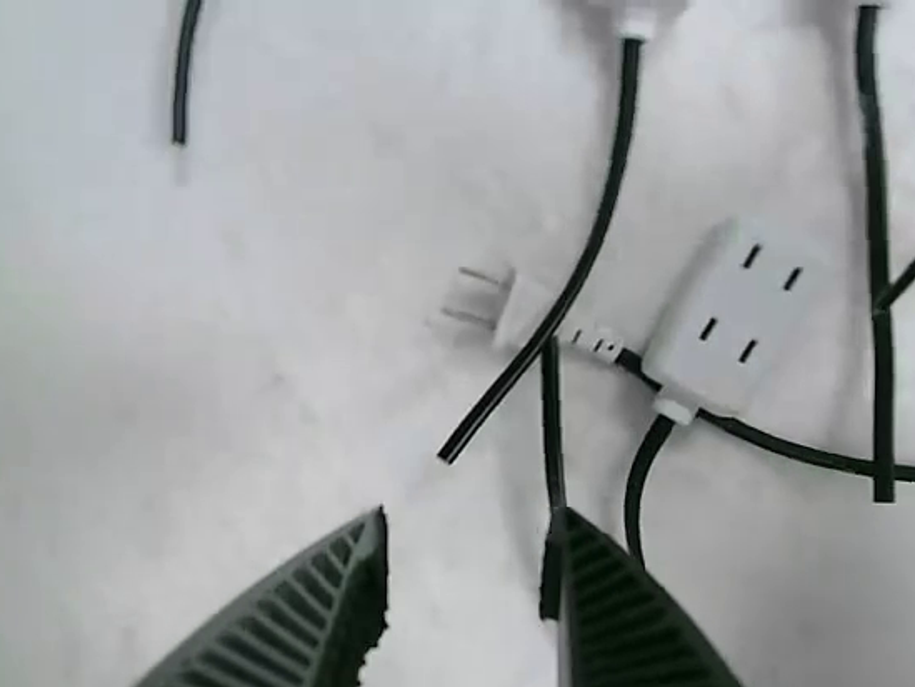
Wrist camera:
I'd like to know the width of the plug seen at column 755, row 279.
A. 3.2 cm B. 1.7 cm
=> A.
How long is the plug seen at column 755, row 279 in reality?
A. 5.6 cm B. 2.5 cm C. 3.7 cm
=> A.
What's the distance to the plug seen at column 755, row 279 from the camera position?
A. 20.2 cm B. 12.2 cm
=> A.
